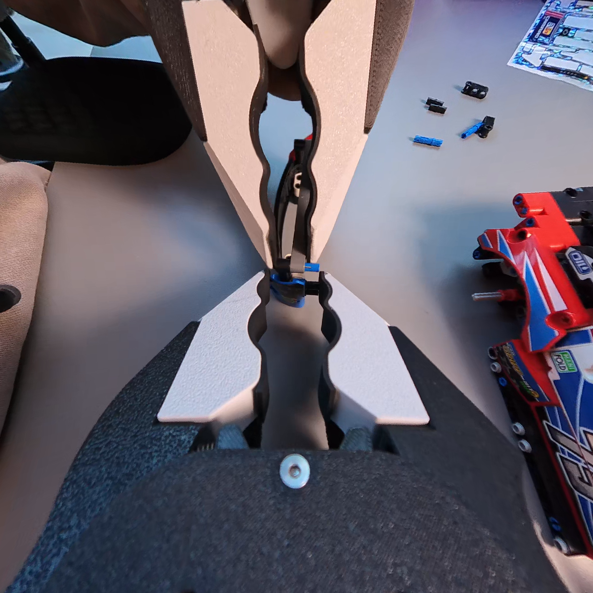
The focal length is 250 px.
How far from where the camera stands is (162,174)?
21.3cm

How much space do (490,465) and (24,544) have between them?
0.201 m

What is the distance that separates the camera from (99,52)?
0.288m

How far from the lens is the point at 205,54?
3.55 inches

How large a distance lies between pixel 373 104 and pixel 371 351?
95 millimetres

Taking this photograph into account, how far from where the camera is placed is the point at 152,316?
16.4cm

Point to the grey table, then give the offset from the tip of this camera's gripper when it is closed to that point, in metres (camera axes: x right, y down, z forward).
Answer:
(128,256), offset (-0.122, -0.015, 0.029)

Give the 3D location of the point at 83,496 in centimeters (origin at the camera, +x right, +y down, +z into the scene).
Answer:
(-4.2, 3.9, 4.9)

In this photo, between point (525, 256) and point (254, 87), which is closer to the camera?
point (254, 87)

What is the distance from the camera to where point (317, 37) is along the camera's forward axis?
0.089m

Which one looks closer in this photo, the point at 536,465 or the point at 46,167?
the point at 536,465

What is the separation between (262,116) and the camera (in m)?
0.243

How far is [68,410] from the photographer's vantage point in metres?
0.142

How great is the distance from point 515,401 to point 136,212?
0.283m

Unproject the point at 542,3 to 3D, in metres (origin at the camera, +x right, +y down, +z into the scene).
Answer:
(0.327, -0.389, 0.331)

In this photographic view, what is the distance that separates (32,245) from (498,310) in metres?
0.313

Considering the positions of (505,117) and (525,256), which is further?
(505,117)

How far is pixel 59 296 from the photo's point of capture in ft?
0.555
